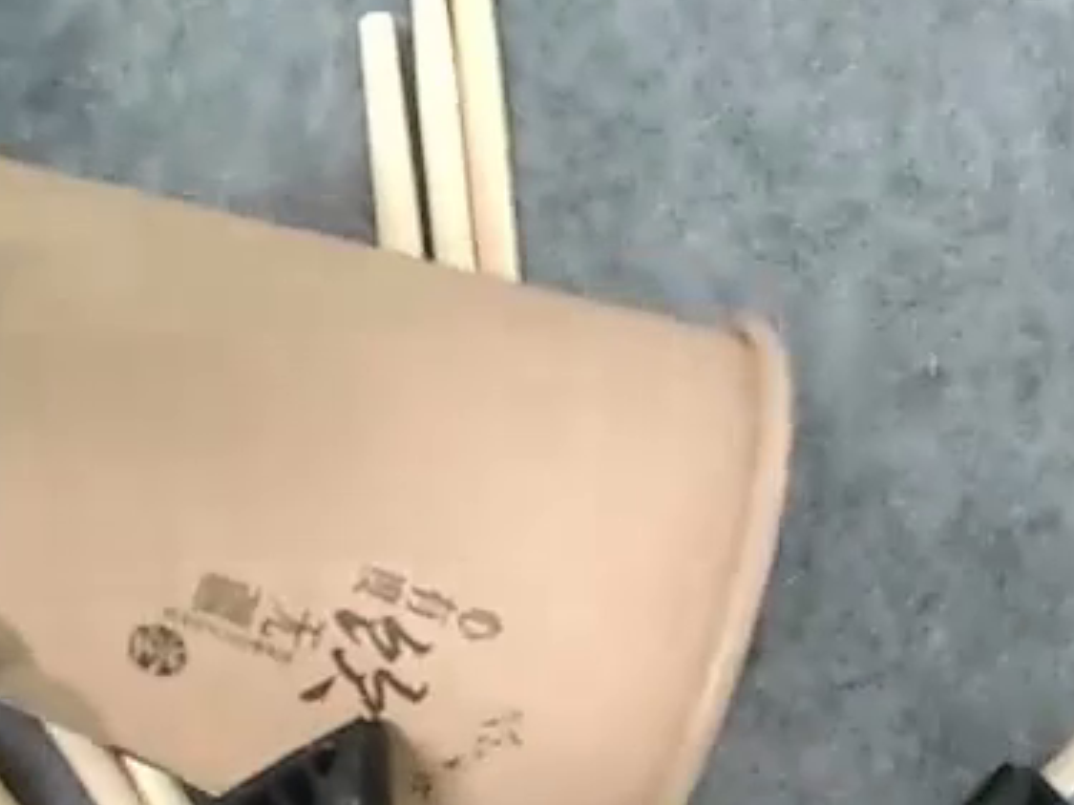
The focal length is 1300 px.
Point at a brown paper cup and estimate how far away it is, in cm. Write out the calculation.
Pixel: (262, 565)
Opposite edges: (155, 767), (389, 253)
Size in the image = √((389 − 155)² + (767 − 253)²) = 565 px
Real size ≈ 6.6 cm
Distance = focal length × real size ÷ size in the image = 1300 × 6.6 ÷ 565 = 15.2 cm
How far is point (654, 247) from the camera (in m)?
0.198
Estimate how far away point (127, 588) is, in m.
0.143
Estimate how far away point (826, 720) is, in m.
0.213
